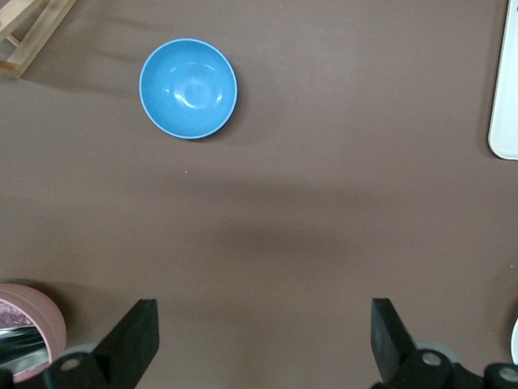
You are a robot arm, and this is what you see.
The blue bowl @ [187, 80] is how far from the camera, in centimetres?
53

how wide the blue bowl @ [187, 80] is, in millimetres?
133

